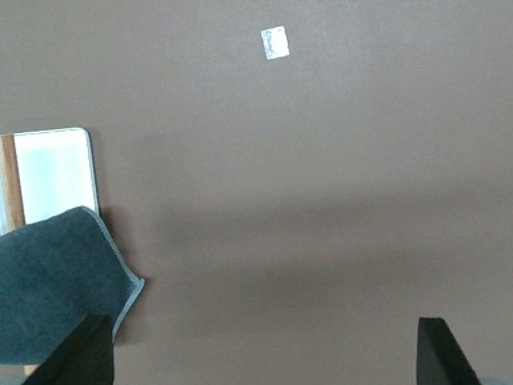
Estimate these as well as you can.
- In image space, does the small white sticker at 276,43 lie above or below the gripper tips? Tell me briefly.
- In the photo, the small white sticker at 276,43 is above the gripper tips.
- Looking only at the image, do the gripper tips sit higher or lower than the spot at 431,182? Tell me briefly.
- In the image, the gripper tips appear lower than the spot at 431,182.
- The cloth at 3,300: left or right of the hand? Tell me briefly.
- left
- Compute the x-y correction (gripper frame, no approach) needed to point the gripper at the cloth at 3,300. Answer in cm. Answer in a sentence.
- You'd move 23.4 cm to the left and 9.9 cm down.
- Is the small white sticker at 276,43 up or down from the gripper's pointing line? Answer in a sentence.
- It's up.
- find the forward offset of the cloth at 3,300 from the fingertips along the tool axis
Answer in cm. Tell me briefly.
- 24.8 cm from the fingertips.
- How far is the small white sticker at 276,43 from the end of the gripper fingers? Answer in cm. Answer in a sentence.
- The small white sticker at 276,43 is 39.4 cm away.
